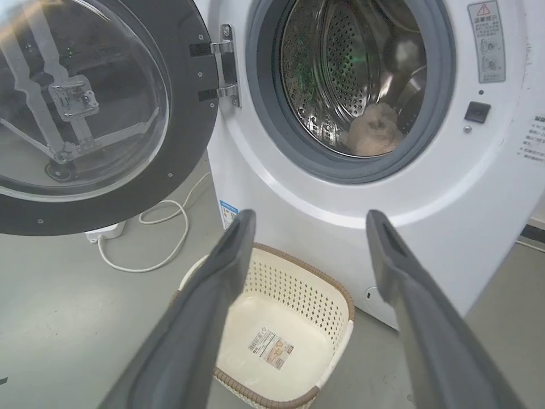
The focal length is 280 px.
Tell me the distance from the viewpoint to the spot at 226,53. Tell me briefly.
The spot at 226,53 appears at a camera distance of 0.50m.

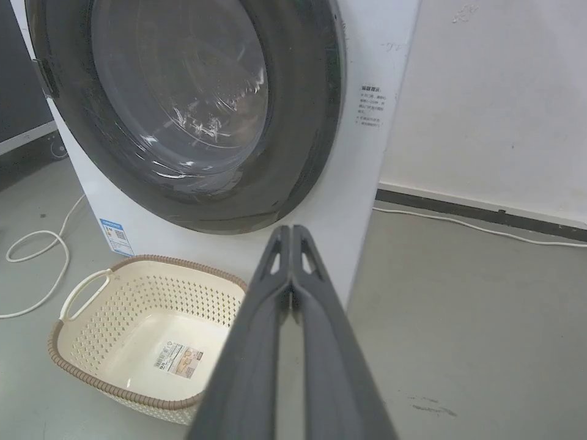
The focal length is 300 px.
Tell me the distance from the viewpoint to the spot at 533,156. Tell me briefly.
The spot at 533,156 appears at a camera distance of 0.82m.

